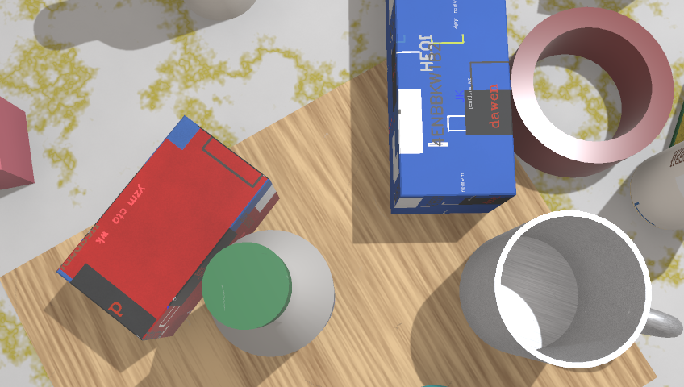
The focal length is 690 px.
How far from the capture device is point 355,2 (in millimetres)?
503

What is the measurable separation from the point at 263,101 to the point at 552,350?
0.254 meters

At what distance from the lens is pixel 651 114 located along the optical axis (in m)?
0.440

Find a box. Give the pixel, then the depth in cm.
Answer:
[168, 231], 40.0 cm

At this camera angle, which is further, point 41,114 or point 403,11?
point 41,114

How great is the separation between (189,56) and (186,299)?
7.00 inches

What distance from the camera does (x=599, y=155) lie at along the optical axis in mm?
435

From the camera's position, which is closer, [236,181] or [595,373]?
[236,181]

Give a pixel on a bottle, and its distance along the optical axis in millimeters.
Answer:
(265,291), 239 millimeters

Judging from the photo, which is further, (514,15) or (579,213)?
(514,15)

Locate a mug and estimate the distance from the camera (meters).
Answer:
(561, 292), 0.464 meters

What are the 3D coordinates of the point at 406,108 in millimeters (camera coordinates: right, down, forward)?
(38, -50, 409)

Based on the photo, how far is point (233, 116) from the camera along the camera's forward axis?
488mm

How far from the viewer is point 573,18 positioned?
0.450m

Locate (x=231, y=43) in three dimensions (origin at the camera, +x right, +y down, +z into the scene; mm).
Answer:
(-79, -108, 497)

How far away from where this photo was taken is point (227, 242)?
1.371ft

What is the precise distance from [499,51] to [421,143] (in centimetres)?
7.4

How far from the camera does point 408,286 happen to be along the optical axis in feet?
1.537

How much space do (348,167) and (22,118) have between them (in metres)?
0.228

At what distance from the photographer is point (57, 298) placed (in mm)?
466
